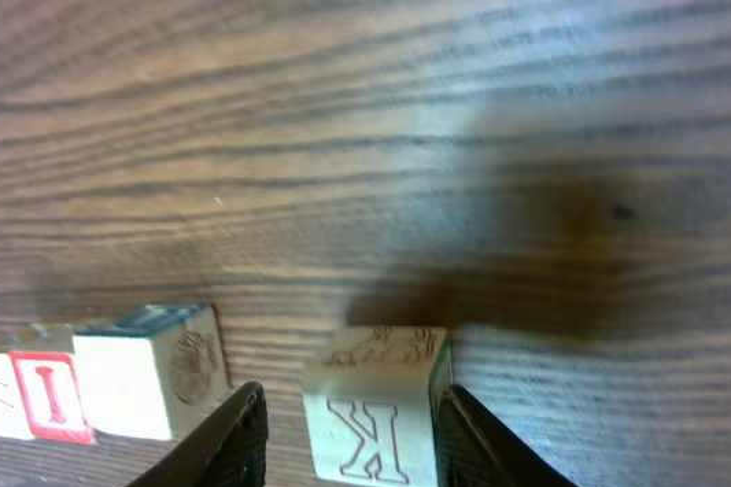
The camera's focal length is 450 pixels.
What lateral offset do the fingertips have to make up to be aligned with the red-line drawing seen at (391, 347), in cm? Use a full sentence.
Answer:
The TCP must translate sideways to align with the red-line drawing seen at (391, 347), by 1.0 cm right.
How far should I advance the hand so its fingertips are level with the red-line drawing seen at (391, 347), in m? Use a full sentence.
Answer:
The gripper's remaining advance to be level with the red-line drawing seen at (391, 347) is 0.015 m.
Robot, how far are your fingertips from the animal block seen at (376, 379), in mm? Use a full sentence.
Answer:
The distance separating the animal block seen at (376, 379) from the fingertips is 10 mm.
